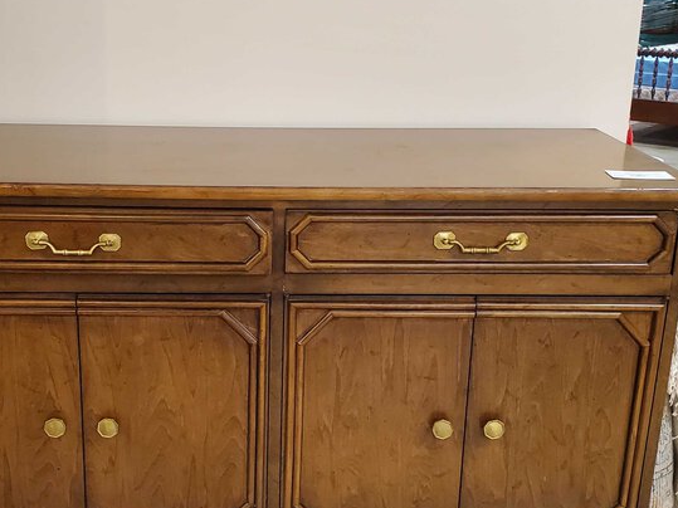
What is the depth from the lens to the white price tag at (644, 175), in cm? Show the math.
Opposite edges: (606, 174), (673, 176)
True size across the view ≈ 11.4 cm
Size in the image = √((673 - 606)² + (176 - 174)²) = 67 px
Focal length ≈ 950 px
Distance from the camera = focal length × true size / size in the image = 950 × 11.4 / 67 = 161.6 cm
